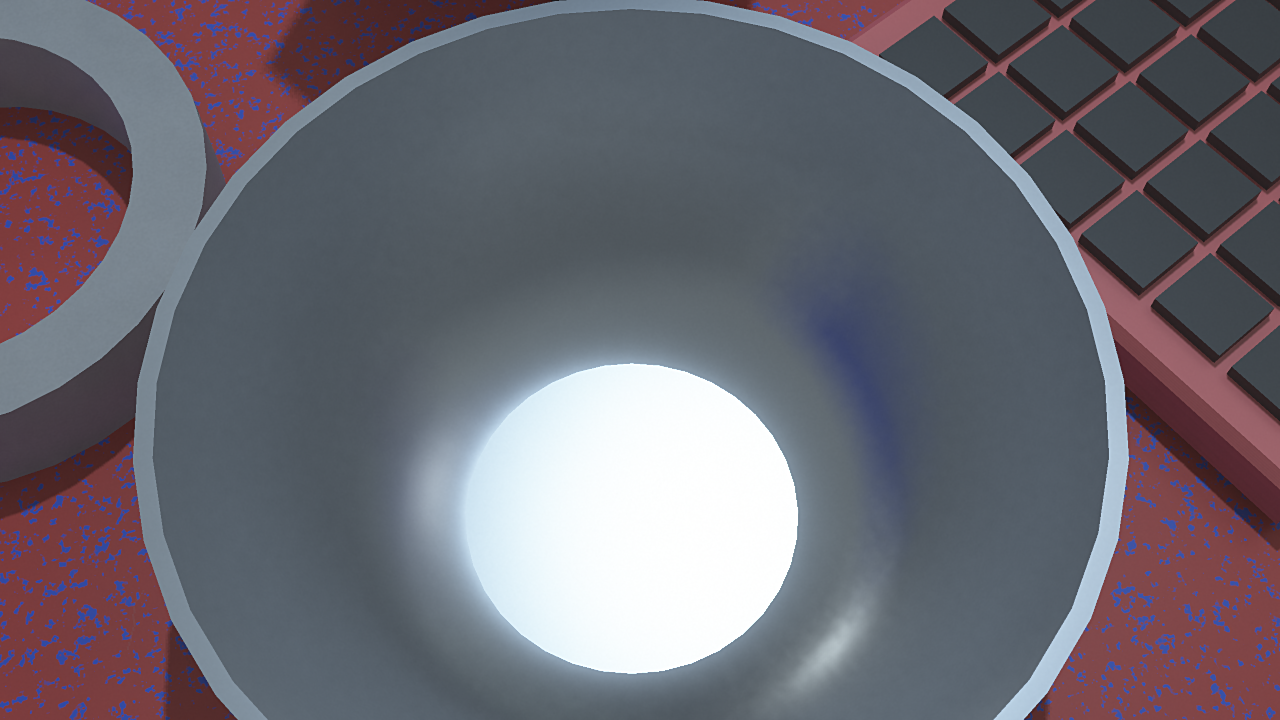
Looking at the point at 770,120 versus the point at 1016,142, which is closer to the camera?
the point at 770,120

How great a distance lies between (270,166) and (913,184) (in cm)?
11.3

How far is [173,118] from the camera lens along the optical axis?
1.034 ft

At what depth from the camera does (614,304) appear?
1.035 feet

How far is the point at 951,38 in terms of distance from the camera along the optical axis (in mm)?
334

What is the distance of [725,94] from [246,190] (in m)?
0.089

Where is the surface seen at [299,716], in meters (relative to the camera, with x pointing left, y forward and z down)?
(0.051, 0.241, 0.054)

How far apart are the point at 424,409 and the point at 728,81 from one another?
84 mm

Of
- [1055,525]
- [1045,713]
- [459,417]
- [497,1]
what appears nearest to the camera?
[1055,525]

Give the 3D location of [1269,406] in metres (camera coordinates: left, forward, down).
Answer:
(-0.117, 0.297, 0.009)

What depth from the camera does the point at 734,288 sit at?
1.025 feet

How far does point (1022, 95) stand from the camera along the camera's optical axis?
32.7cm

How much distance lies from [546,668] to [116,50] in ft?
0.501

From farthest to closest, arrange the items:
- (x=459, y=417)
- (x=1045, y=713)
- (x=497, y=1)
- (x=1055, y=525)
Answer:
1. (x=497, y=1)
2. (x=459, y=417)
3. (x=1045, y=713)
4. (x=1055, y=525)

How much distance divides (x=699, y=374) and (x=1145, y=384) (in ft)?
0.282

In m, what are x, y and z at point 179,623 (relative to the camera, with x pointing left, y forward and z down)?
(0.067, 0.232, 0.038)

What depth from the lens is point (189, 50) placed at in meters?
0.353

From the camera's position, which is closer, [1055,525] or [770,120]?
[1055,525]

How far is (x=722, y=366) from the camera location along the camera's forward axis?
31.2cm

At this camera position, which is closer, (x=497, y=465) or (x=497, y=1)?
(x=497, y=465)

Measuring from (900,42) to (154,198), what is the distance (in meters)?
0.154

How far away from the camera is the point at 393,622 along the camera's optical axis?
0.281 meters

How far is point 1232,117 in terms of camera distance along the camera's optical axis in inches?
12.79
